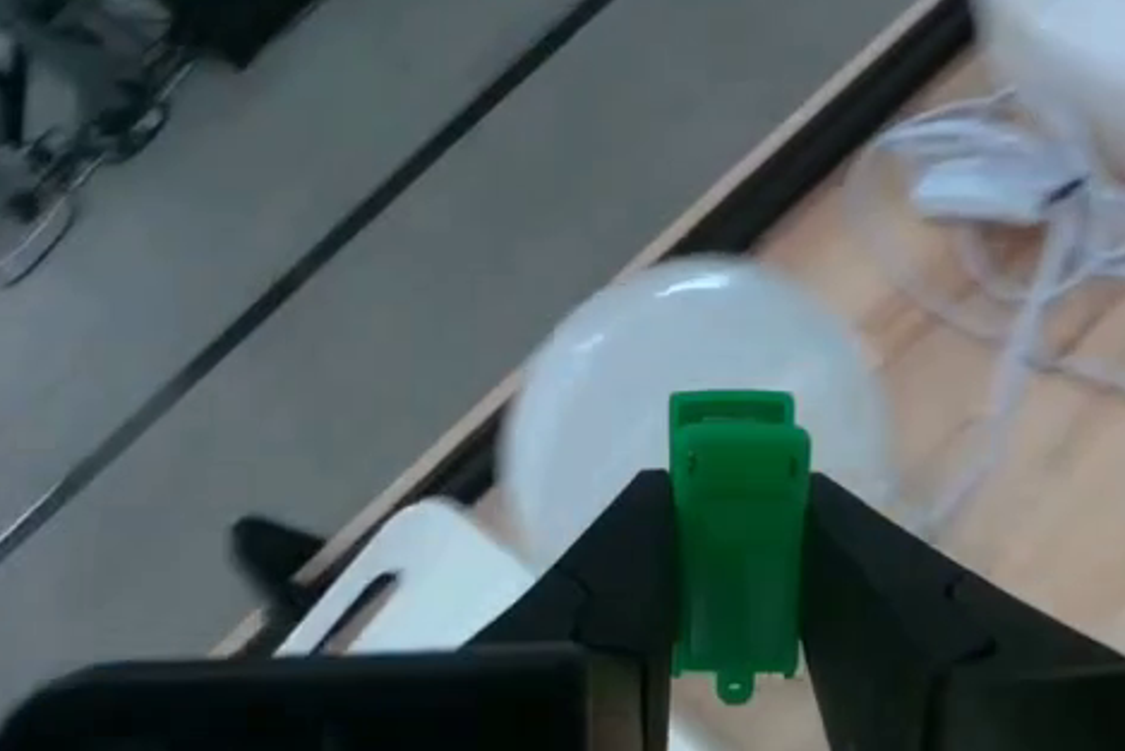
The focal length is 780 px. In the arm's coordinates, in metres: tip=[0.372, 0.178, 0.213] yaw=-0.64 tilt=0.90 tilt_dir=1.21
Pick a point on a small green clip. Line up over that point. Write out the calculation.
Small green clip: at (737, 529)
Spot straight below the gripper: (745, 505)
Gap right in the picture ≈ 0.004 m
Gap up in the picture ≈ -0.008 m
Picture right, in the arm's axes = (cos(yaw), sin(yaw)) = (cos(-0.64), sin(-0.64)) = (0.802, -0.597)
Picture up, in the arm's axes = (-sin(yaw), cos(yaw)) = (0.597, 0.802)
Move = gap right × picture right + gap up × picture up = 0.004 × (0.802, -0.597) + (-0.008) × (0.597, 0.802) = (-0.002, -0.009) m
New position = tip + move = (0.372, 0.178) + (-0.002, -0.009) = (0.370, 0.169) m
Distance to move = √((-0.002)² + (-0.009)²) = 0.009 m
Already lined up (within 0.02 m)? 0.009 < 0.02, so yes
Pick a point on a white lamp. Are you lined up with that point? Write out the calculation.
White lamp: at (598, 399)
Spot straight below the gripper: (745, 505)
Gap right in the picture ≈ -0.046 m
Gap up in the picture ≈ 0.047 m
Picture right, in the arm's axes = (cos(yaw), sin(yaw)) = (cos(-0.64), sin(-0.64)) = (0.802, -0.597)
Picture up, in the arm's axes = (-sin(yaw), cos(yaw)) = (0.597, 0.802)
Move = gap right × picture right + gap up × picture up = -0.046 × (0.802, -0.597) + 0.047 × (0.597, 0.802) = (-0.009, 0.065) m
New position = tip + move = (0.372, 0.178) + (-0.009, 0.065) = (0.363, 0.243) m
Distance to move = √((-0.009)² + 0.065²) = 0.066 m
Lined up (within 0.02 m)? 0.066 ≥ 0.02, so no
